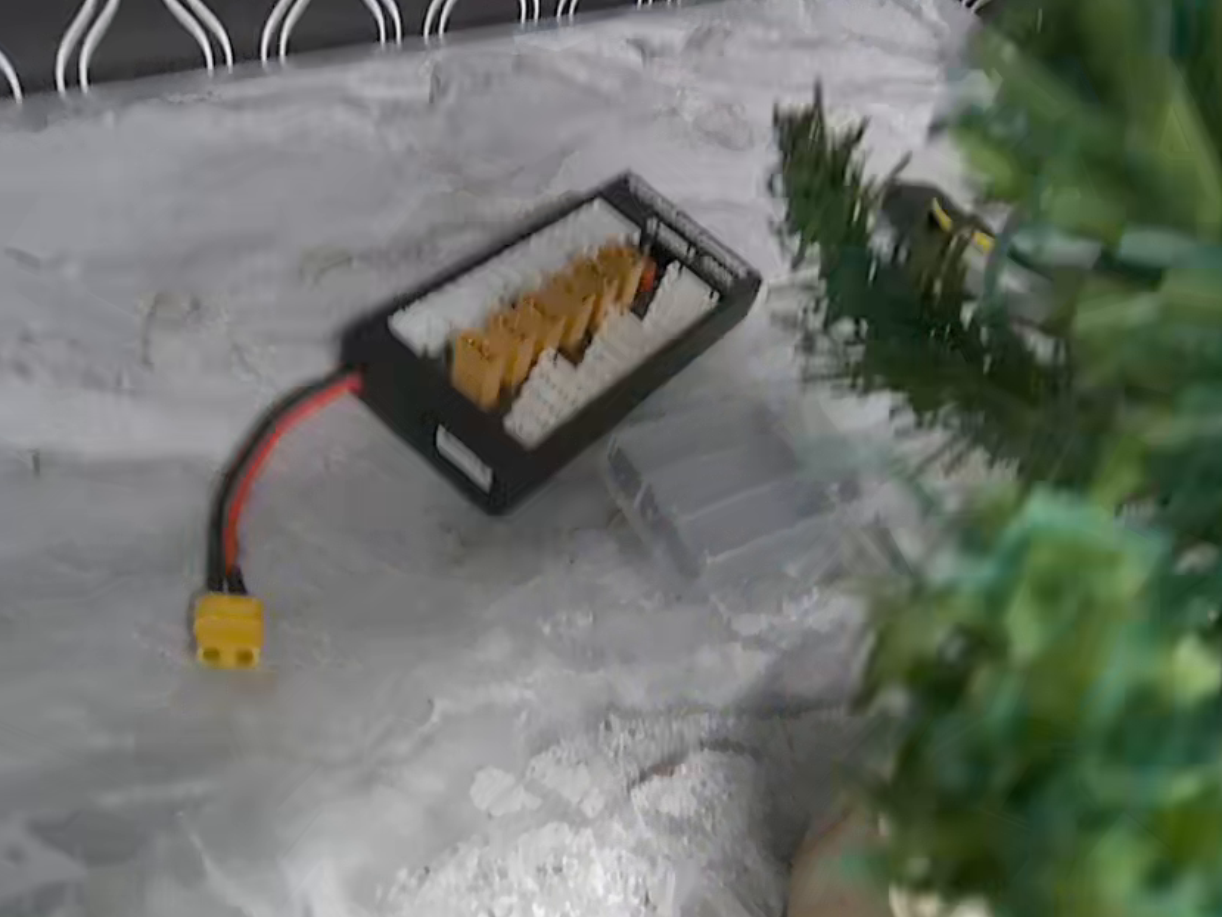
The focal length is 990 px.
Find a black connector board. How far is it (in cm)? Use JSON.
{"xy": [500, 447], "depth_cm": 28.8}
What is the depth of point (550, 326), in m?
0.31
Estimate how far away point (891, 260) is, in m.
0.20
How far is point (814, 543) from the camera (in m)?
0.32
